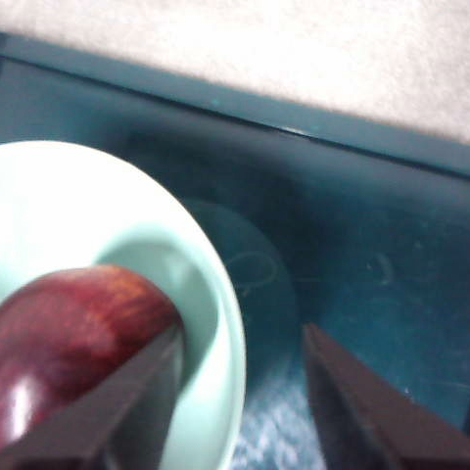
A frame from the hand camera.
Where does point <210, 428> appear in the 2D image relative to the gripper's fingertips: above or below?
Point <210, 428> appears below the gripper's fingertips in the 2D image.
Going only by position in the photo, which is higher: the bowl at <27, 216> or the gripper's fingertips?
In the photo, the bowl at <27, 216> appears higher than the gripper's fingertips.
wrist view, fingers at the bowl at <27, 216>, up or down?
The answer is up.
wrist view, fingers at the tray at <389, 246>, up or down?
The answer is up.
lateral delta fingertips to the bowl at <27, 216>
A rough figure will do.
7 centimeters left.
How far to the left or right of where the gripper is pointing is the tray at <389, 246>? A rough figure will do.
Close to 5 centimeters right.
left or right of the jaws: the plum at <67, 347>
From what I can see, left.
